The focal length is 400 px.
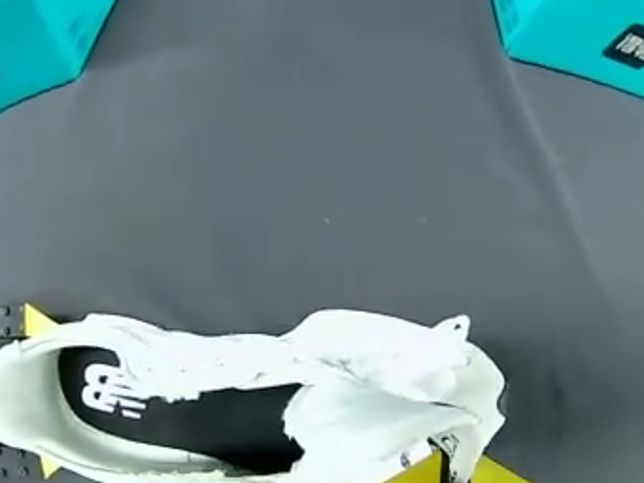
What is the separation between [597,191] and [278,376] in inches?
11.53

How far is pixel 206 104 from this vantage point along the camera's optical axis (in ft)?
0.953

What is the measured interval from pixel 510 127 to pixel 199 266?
25.8 centimetres

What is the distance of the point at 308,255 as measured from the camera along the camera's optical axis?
0.261m

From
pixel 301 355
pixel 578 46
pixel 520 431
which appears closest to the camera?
pixel 301 355

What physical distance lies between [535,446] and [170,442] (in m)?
0.245

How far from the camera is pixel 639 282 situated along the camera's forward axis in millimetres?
259

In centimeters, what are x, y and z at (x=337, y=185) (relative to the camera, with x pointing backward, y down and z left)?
(-27.4, -3.8, -0.9)

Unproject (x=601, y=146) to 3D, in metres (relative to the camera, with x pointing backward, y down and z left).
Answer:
(-0.293, -0.100, -0.245)

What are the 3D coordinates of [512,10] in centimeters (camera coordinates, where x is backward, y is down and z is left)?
(-29.2, -22.2, -15.0)

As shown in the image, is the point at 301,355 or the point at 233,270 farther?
the point at 233,270

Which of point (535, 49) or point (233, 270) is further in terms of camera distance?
point (535, 49)

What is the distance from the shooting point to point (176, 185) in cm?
27.3

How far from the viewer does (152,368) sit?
0.663ft

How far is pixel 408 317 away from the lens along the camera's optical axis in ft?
0.821

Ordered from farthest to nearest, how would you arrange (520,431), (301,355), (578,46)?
(578,46) → (520,431) → (301,355)

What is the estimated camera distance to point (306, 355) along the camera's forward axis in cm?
19.7

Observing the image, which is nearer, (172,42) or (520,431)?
(520,431)

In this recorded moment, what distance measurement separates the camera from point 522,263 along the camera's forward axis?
0.261 metres

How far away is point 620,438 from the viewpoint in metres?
0.222

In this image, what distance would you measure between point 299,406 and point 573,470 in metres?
0.218

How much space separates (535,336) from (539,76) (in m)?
0.242

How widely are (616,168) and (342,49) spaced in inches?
10.50
